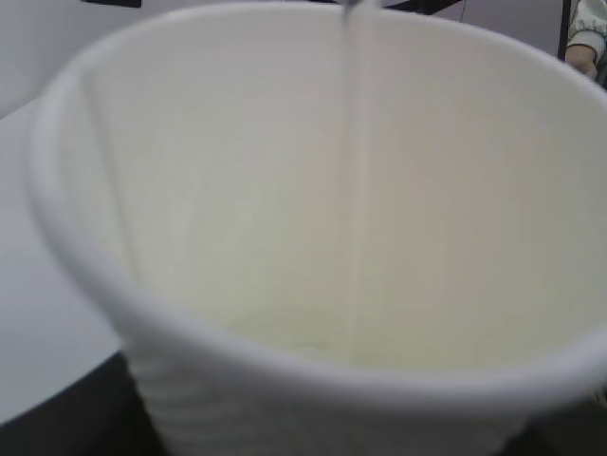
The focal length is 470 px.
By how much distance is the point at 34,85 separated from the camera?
628 millimetres

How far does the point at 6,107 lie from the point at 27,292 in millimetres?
371

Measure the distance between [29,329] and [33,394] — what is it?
5.4cm

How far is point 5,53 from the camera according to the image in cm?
58.7

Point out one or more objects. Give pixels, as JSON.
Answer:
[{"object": "cup", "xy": [321, 246]}]

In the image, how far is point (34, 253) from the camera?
1.227 ft

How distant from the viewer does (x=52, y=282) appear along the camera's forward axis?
0.350 meters

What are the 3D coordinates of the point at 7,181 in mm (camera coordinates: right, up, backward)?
(-283, 29, -449)

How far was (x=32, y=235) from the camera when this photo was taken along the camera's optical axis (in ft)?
1.287

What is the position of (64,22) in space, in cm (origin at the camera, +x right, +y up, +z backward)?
(-31.6, 25.1, -62.1)

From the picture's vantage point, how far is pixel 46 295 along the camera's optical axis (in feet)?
1.110

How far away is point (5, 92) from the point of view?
605mm

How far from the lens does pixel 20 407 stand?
0.267 metres
